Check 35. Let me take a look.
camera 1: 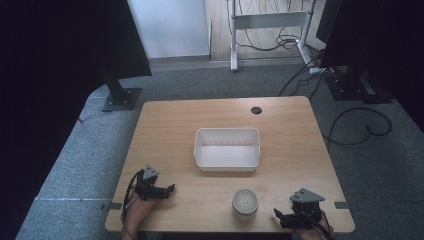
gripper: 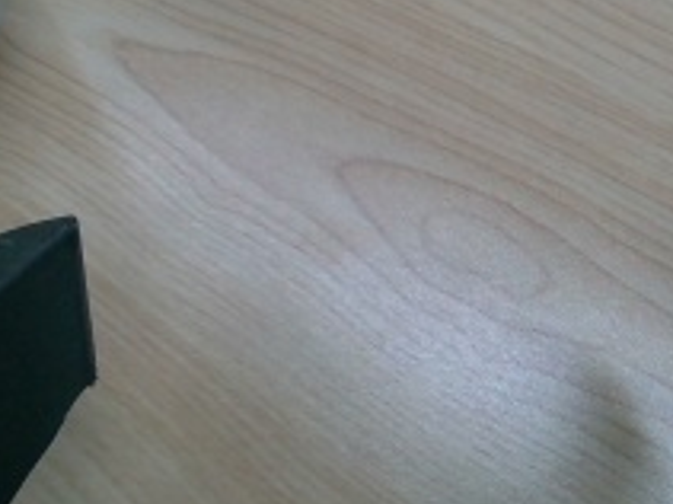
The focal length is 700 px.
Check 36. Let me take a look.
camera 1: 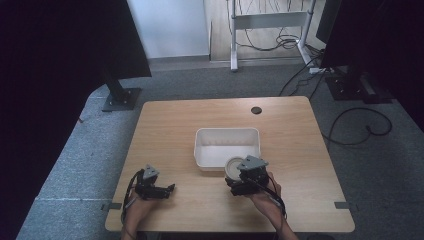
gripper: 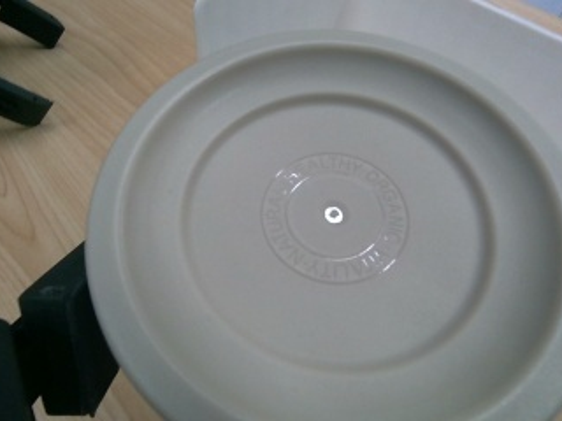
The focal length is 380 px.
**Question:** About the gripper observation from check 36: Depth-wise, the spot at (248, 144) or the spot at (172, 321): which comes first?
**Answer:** spot at (172, 321)

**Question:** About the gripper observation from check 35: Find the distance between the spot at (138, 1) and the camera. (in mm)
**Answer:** 153

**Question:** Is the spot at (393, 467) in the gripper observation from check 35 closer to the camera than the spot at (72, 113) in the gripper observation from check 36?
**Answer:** Yes

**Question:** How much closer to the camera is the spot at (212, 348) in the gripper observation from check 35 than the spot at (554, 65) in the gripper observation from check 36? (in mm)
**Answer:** 72

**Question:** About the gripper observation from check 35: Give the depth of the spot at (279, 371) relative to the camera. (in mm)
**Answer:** 120

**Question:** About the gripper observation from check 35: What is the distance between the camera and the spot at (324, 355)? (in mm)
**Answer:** 121

